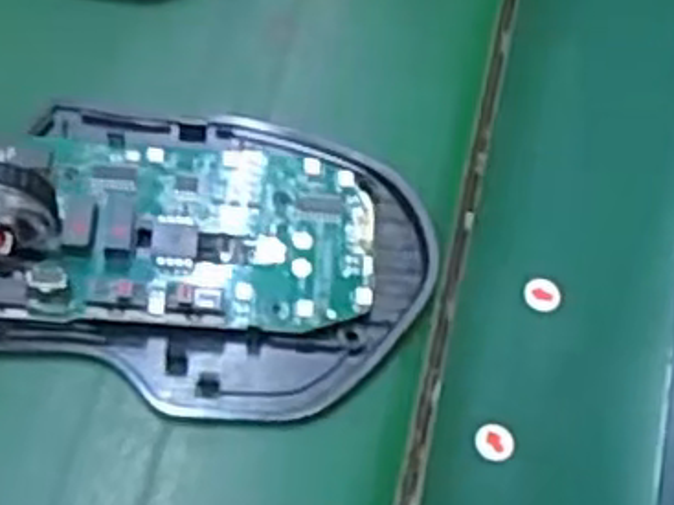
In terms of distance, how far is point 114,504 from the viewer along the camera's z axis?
23.2cm

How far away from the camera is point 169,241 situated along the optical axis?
0.252 metres

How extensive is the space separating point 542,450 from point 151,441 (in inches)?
3.30

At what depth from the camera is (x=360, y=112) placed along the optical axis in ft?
0.957

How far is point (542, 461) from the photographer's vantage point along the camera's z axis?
24.2 centimetres

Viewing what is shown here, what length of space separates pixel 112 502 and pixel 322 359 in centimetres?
5.5

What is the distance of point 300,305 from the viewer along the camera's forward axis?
24.8 cm

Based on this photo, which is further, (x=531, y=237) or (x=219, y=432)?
(x=531, y=237)

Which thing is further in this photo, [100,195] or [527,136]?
[527,136]

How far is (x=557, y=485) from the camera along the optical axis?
24.0 centimetres

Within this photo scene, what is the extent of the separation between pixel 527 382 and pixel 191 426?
0.245 ft

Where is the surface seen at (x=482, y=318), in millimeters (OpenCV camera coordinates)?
(33, 15, 259)

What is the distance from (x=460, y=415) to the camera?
0.246m

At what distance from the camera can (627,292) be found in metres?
0.265

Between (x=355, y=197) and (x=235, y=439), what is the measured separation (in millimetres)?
63

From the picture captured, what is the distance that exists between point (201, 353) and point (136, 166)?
0.157 ft

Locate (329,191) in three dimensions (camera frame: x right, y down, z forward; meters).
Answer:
(-0.002, -0.014, 0.264)

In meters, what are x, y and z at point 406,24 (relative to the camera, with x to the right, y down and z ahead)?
(0.019, -0.062, 0.311)

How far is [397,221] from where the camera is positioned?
26.8 cm

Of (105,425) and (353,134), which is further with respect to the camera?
(353,134)
